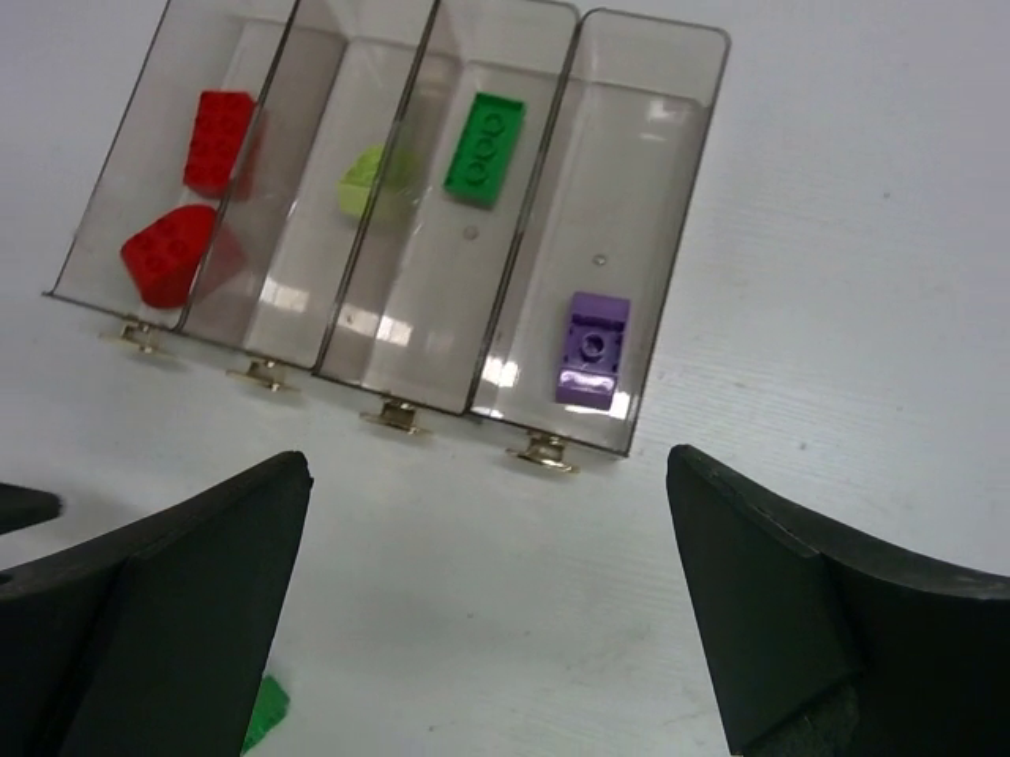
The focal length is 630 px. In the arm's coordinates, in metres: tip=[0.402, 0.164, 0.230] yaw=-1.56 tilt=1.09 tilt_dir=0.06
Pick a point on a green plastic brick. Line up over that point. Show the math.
Green plastic brick: pixel (490, 137)
Spot straight below the gripper: (537, 495)
Offset right in the picture ≈ -0.023 m
Offset up in the picture ≈ 0.207 m
Picture right, in the arm's axes = (cos(yaw), sin(yaw)) = (cos(-1.56), sin(-1.56)) = (0.011, -1.000)
Picture up, in the arm's axes = (-sin(yaw), cos(yaw)) = (1.000, 0.011)
Move = offset right * picture right + offset up * picture up = -0.023 * (0.011, -1.000) + 0.207 * (1.000, 0.011) = (0.207, 0.025) m
Goal = tip + move = (0.402, 0.164) + (0.207, 0.025) = (0.609, 0.189) m
Distance to move = sqrt(0.207^2 + 0.025^2) = 0.209 m
Lined up before moving (within 0.02 m)? 0.209 >= 0.02, so no
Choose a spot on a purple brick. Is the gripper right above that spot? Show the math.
Purple brick: pixel (597, 316)
Spot straight below the gripper: (537, 495)
Offset right in the picture ≈ 0.035 m
Offset up in the picture ≈ 0.094 m
Picture right, in the arm's axes = (cos(yaw), sin(yaw)) = (cos(-1.56), sin(-1.56)) = (0.011, -1.000)
Picture up, in the arm's axes = (-sin(yaw), cos(yaw)) = (1.000, 0.011)
Move = offset right * picture right + offset up * picture up = 0.035 * (0.011, -1.000) + 0.094 * (1.000, 0.011) = (0.094, -0.034) m
Goal = tip + move = (0.402, 0.164) + (0.094, -0.034) = (0.496, 0.130) m
Distance to move = sqrt(0.094^2 + (-0.034)^2) = 0.100 m
Lined up (within 0.02 m)? 0.100 >= 0.02, so no
